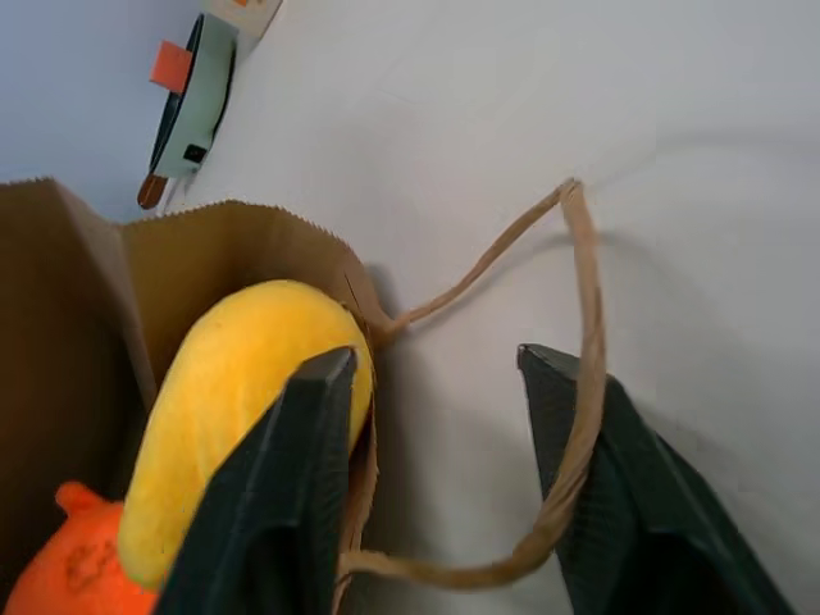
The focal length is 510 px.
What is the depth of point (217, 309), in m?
0.136
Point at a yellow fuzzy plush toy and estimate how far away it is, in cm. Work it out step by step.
Pixel: (240, 352)
Opposite edges: (129, 487), (356, 324)
Apparent span = sqrt((356 - 129)^2 + (487 - 324)^2) = 279 px
Actual span: about 6.6 cm
Distance from the camera = focal length * actual span / apparent span = 510 * 6.6 / 279 = 12.1 cm
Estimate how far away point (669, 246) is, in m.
0.104
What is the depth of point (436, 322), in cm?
15.5
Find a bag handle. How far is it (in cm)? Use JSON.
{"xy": [536, 545], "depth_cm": 7.1}
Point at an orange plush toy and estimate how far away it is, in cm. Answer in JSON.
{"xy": [74, 577], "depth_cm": 13.6}
